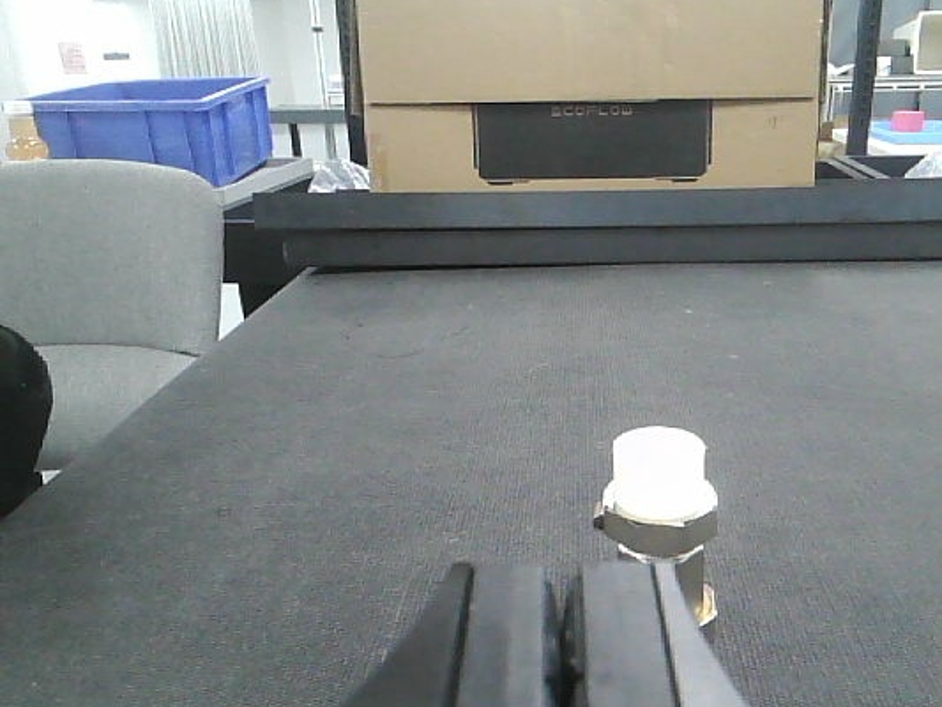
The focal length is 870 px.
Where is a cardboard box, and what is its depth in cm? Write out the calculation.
Pixel: (594, 83)
Edge pixels: (363, 90), (819, 90)
Apparent span = 819 − 363 = 456 px
True span ≈ 44.7 cm
Distance = focal length × true span ÷ apparent span = 870 × 44.7 ÷ 456 = 85.3 cm
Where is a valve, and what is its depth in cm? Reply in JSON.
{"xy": [660, 509], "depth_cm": 30.2}
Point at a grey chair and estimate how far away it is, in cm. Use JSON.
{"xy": [96, 269], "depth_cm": 114.0}
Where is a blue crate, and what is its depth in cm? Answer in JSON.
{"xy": [158, 124], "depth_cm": 140.7}
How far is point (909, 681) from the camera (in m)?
0.321
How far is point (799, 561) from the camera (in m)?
0.393
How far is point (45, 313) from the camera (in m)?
1.162
